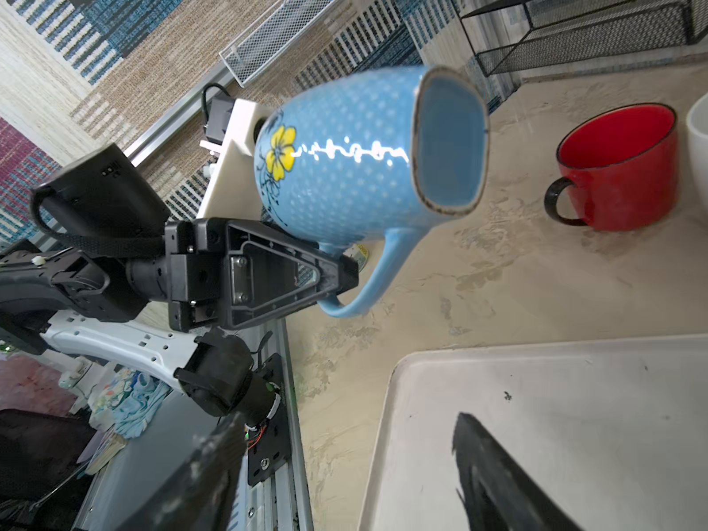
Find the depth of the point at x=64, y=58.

Somewhere near 48.0 centimetres.

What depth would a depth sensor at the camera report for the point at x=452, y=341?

Approximately 35.6 centimetres.

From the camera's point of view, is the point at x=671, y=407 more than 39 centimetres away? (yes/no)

No

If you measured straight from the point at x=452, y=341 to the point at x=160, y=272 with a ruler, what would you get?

Looks like 30.5 centimetres.

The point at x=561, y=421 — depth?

24.6 centimetres, roughly.

